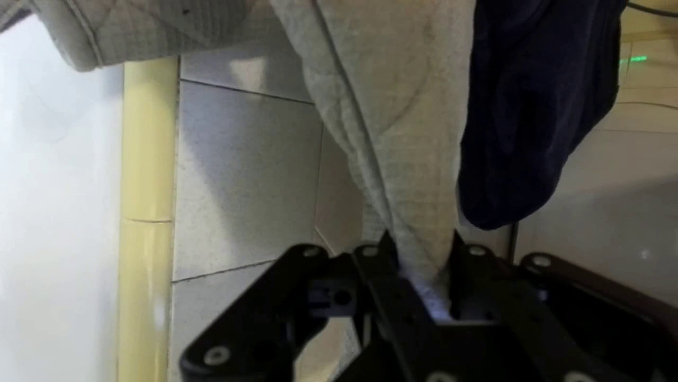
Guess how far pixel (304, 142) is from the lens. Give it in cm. I'd estimate 26.7 centimeters.
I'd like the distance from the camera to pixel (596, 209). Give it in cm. Depth: 57.8 centimeters.
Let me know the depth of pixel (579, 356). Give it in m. About 0.075 meters from the camera.
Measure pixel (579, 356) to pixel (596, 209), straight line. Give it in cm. Close to 60.3 centimeters.
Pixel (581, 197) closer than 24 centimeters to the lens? No.
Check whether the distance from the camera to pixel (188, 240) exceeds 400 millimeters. No.
